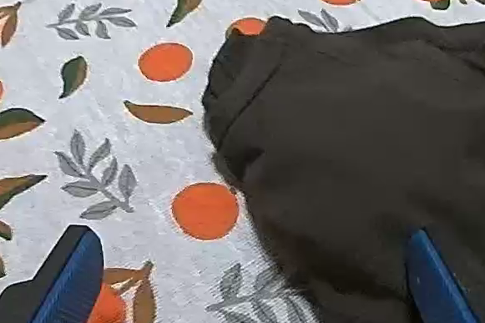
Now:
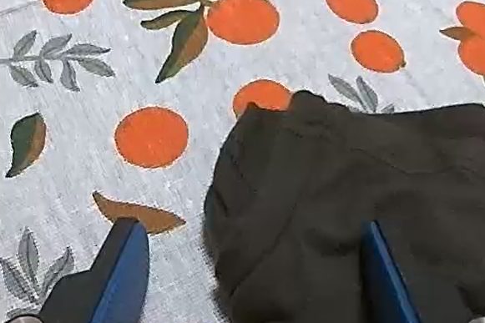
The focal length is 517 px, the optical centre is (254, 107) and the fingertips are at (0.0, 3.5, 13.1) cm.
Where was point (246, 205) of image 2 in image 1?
[227, 87]
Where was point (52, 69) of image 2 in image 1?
[88, 27]
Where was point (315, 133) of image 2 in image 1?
[281, 42]
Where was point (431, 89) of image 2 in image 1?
[383, 14]
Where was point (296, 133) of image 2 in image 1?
[266, 42]
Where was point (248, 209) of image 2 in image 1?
[228, 89]
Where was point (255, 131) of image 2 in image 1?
[237, 47]
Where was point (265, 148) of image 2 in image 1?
[243, 54]
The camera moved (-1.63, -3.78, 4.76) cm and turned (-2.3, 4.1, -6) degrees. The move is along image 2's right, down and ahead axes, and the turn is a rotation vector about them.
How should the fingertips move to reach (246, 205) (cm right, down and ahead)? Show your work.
In image 1: (227, 87)
Lens distortion: small
Corrected for the turn = (227, 87) rotated by (2.3, -4.1, 6) degrees = (193, 61)
Shift in y = 61 - 205 = -144 px
Pixels from centre = 61 - 107 = -46 px
Depth = (focal length · move down - pixels from centre · move ahead) / shift = (517 · (-3.78) - (-46) · 4.76) / (-144) = (-1954.26 - (-218.96)) / (-144) = -1735.3 / (-144) = 12.1 cm
Right of the camera = (x - centre x) · depth / focal length = (246 - 254) · 12.1 / 517 = -0.2 cm
Down from the camera = (y - centre y) · depth / focal length = (205 - 107) · 12.1 / 517 = 2.3 cm
Offset = (right, down, depth) - fingertips = (-0.2, 2.3, 12.1) - (0.0, 3.5, 13.1) = (-0.2, -1.2, -1.0) cm
Between the fingers? maybe
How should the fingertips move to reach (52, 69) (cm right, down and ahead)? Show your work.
In image 1: (88, 27)
Lens distortion: large, but it mostly cancels out here
Corrected for the turn = (88, 27) rotated by (2.3, -4.1, 6) degrees = (56, -16)
Shift in y = -16 - 69 = -85 px
Pixels from centre = -16 - 107 = -123 px
Depth = (focal length · move down - pixels from centre · move ahead) / shift = (517 · (-3.78) - (-123) · 4.76) / (-85) = (-1954.26 - (-585.48)) / (-85) = -1368.78 / (-85) = 16.1 cm
Right of the camera ≈ -6.6 cm
Down from the camera ≈ -1.2 cm
Offset = (right, down, depth) - fingertips = (-6.6, -1.2, 16.1) - (0.0, 3.5, 13.1) = (-6.6, -4.7, 3.0) cm
Between the fingers? no
